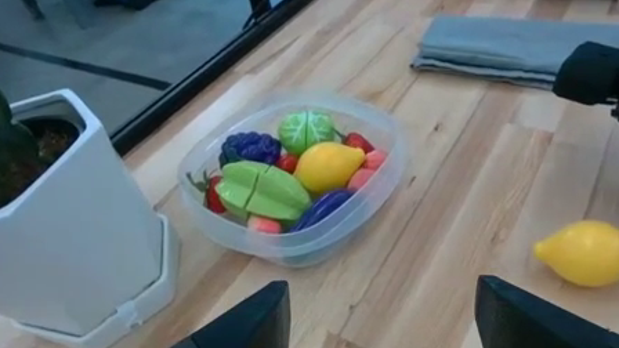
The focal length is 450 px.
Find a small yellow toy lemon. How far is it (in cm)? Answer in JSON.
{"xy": [590, 254], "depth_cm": 28.4}
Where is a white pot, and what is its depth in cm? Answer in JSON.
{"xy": [62, 261], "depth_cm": 26.7}
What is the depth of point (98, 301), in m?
0.304
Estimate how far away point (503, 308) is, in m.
0.090
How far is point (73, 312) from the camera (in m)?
0.298
